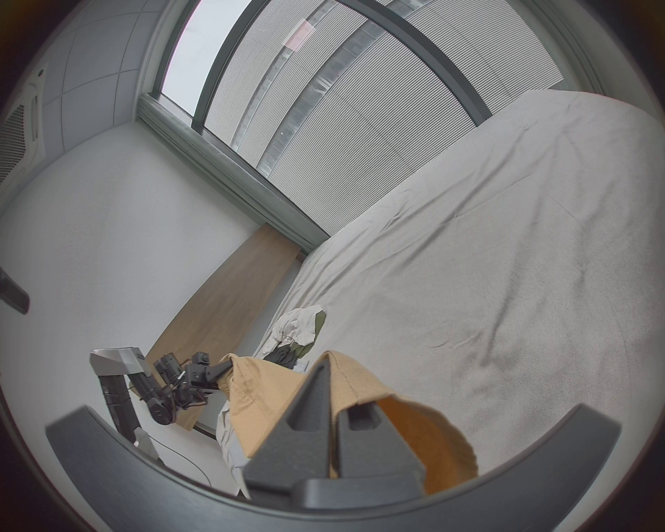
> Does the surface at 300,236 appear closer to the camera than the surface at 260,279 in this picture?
No
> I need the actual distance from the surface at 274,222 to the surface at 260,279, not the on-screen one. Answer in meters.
About 0.50 m apart.
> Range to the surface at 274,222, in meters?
1.42 m or so.
